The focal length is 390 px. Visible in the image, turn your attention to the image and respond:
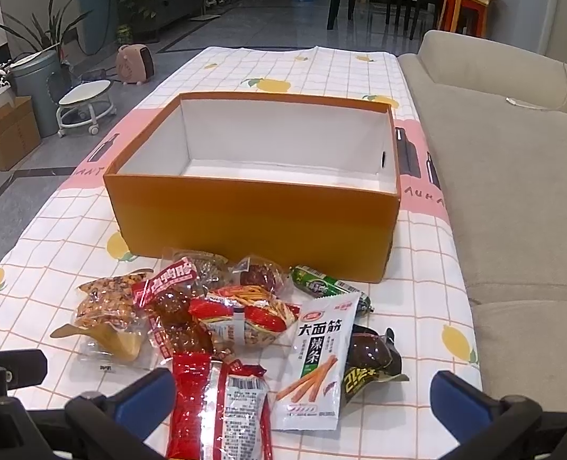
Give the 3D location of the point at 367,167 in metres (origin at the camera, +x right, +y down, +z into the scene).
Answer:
(0.118, -0.090, 0.554)

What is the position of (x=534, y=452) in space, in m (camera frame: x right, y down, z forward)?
(0.057, 0.049, 0.067)

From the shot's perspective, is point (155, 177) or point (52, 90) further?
point (52, 90)

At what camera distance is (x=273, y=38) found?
2.817 m

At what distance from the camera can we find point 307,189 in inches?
13.60

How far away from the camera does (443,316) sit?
1.225 feet

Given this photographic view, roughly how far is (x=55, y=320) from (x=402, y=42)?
10.518 ft

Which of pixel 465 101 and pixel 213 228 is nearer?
pixel 213 228

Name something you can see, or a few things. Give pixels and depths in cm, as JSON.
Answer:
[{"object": "beige sofa", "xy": [548, 176], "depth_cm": 58.5}, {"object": "white spicy-strip pack", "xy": [318, 361], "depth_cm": 31.6}, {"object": "empty orange box", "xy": [252, 218], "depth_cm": 37.6}, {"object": "long red pack", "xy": [215, 414], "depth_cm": 27.8}, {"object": "dark pack", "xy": [368, 361], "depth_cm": 30.5}]

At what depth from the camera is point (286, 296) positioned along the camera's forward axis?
39.9 cm

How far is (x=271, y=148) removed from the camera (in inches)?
22.21

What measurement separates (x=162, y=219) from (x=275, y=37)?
9.304 feet

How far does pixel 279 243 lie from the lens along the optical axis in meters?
0.393

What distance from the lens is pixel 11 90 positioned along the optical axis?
1.508 m

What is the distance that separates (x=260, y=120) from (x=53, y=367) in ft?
1.315

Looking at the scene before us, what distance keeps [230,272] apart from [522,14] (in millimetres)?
2569

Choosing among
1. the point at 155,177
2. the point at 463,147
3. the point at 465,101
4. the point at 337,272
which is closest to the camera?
the point at 155,177

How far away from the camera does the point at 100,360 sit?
1.117 ft
